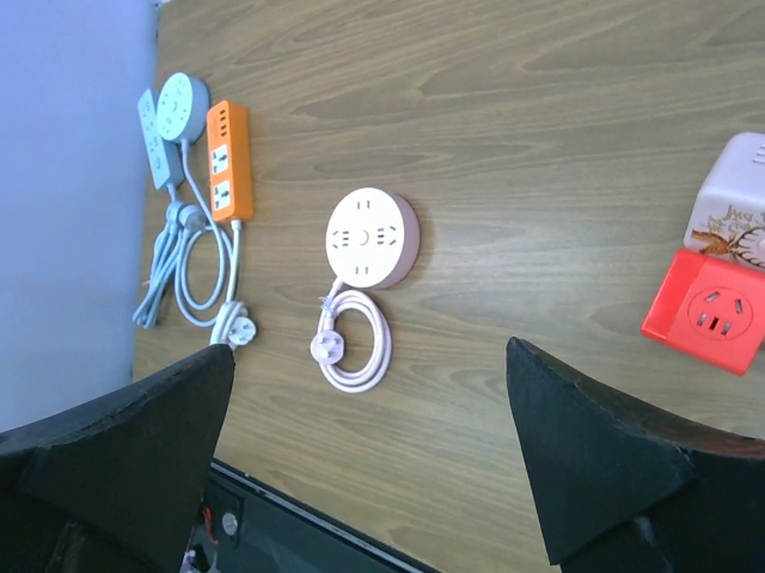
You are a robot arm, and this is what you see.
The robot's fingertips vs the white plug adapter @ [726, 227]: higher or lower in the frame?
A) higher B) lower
B) lower

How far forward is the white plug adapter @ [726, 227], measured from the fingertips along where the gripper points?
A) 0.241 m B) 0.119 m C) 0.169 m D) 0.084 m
B) 0.119 m

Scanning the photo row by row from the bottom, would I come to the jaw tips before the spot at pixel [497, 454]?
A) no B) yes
A) no

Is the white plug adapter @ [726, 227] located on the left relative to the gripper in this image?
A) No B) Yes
A) No

